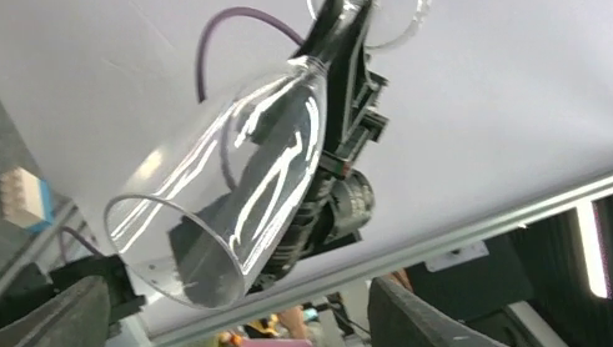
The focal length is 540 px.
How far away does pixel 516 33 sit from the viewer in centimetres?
83.2

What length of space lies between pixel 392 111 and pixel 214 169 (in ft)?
2.29

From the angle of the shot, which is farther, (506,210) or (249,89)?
(506,210)

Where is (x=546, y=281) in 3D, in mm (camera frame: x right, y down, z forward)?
(1868, 857, 4389)

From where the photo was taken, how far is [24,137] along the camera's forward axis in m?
0.78

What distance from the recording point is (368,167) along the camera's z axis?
0.87 m

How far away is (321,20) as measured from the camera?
10.67 inches

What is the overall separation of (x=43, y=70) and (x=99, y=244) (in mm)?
288

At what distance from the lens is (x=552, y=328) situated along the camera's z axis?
4.51 meters

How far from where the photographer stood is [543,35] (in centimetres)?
83.8

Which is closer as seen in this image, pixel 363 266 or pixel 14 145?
pixel 14 145

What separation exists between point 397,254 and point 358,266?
67 mm

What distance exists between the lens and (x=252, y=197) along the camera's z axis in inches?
6.95

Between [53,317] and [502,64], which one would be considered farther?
[502,64]

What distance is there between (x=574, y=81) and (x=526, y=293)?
403mm

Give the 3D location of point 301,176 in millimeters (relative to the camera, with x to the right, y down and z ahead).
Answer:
(-2, 1, 200)

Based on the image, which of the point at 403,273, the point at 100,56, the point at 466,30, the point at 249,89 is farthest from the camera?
the point at 403,273

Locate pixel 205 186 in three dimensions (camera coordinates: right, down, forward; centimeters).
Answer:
(-3.3, 0.4, 17.1)

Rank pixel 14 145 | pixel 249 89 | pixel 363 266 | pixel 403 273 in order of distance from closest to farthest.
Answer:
pixel 249 89 → pixel 14 145 → pixel 363 266 → pixel 403 273

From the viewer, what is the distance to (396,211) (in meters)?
0.90

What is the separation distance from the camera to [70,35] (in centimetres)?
75.4

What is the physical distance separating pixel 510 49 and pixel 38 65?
0.69 m

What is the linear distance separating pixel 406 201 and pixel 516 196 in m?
0.18
